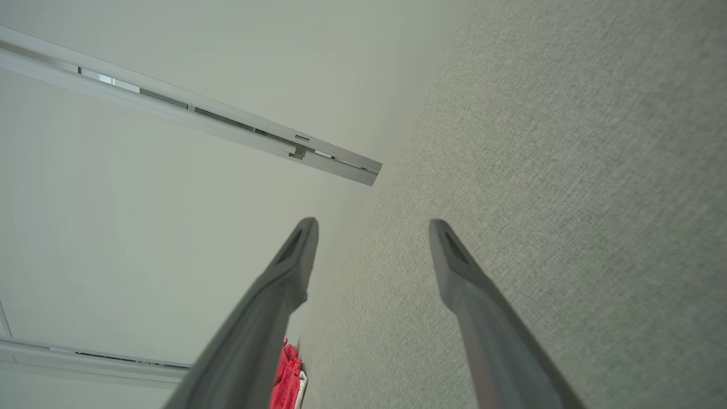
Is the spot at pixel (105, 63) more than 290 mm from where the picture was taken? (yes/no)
yes
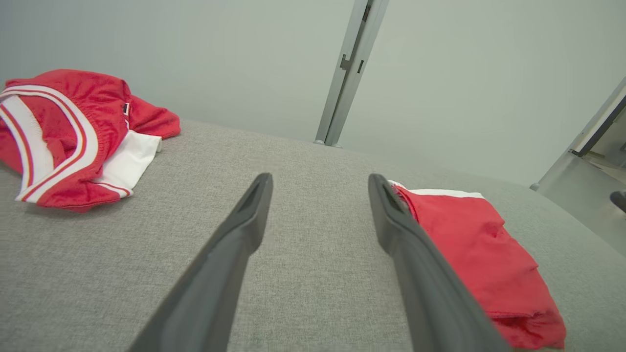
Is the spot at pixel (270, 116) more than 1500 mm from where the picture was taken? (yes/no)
no
